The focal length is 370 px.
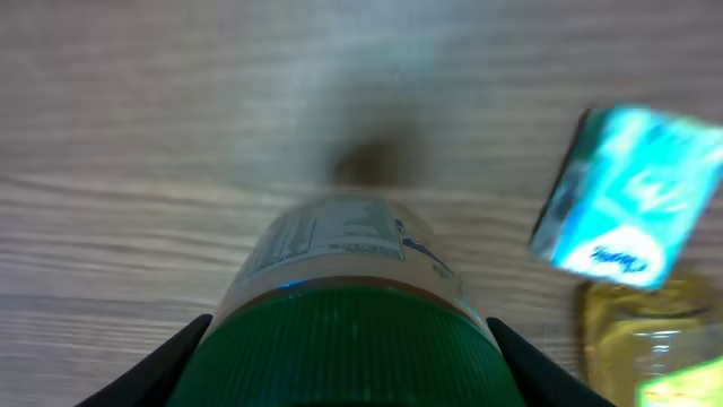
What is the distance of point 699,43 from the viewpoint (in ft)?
0.53

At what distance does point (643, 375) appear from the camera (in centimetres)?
16.8

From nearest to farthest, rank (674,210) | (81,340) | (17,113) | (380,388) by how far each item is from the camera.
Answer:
1. (380,388)
2. (674,210)
3. (17,113)
4. (81,340)

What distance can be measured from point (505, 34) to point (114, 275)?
9.41 inches

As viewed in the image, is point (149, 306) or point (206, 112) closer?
point (206, 112)

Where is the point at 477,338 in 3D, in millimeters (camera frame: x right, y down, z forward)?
(21, 24, 65)

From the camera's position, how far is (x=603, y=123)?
6.14 inches

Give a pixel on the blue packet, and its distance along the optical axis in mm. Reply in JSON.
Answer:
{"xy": [633, 204], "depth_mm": 156}

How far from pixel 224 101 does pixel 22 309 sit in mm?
177

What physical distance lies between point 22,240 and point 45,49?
105 millimetres

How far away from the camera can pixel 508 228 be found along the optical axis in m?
0.19

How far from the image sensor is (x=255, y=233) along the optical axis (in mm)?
195

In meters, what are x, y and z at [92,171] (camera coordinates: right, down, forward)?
(-0.139, -0.016, 0.190)

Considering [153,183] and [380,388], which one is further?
[153,183]

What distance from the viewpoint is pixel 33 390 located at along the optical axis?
0.752 feet

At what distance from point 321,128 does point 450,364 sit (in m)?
0.14

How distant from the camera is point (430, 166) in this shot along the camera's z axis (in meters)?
0.18

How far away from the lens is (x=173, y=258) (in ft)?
0.66

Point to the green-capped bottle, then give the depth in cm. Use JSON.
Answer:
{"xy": [339, 334], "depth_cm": 5.6}

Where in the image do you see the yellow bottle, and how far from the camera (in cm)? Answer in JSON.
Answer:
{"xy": [645, 329], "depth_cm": 17.0}
